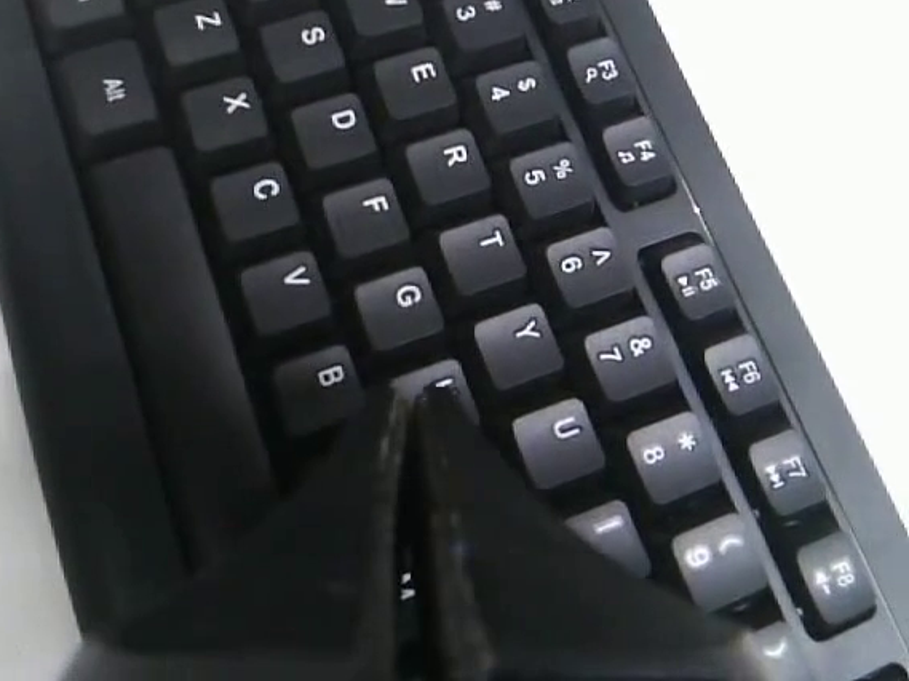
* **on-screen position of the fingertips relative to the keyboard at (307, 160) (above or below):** below
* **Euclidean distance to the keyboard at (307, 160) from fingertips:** 7 cm
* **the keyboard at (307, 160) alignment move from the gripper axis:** 2 cm to the left / 4 cm up
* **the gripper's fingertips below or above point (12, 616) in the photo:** above
